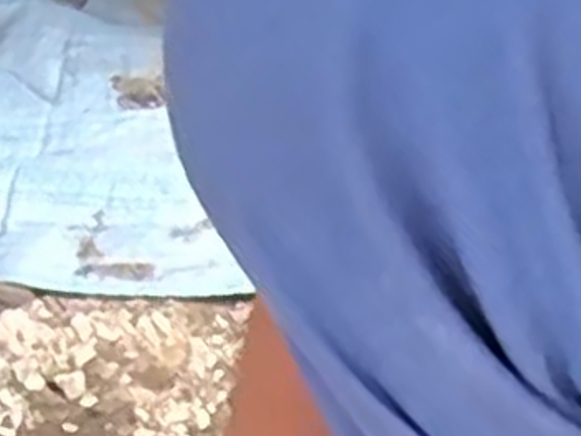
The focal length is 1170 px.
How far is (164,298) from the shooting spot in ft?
2.672

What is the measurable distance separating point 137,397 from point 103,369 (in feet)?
0.114

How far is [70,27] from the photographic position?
110.3 cm

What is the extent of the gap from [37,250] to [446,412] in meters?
0.669

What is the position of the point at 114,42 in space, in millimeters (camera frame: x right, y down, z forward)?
(-164, -164, 1079)

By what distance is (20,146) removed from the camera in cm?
96.0

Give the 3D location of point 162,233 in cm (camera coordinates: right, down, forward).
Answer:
(-9.5, 1.2, 86.3)

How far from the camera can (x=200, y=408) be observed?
2.380 feet

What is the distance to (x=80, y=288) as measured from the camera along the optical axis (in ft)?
2.672

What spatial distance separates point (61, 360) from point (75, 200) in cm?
17.3

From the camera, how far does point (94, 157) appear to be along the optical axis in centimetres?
92.9

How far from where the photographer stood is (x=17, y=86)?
40.36 inches

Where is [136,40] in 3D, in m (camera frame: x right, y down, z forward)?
(-0.144, -0.165, 1.081)

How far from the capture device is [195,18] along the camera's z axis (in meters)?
0.213

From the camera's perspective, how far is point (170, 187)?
2.961ft
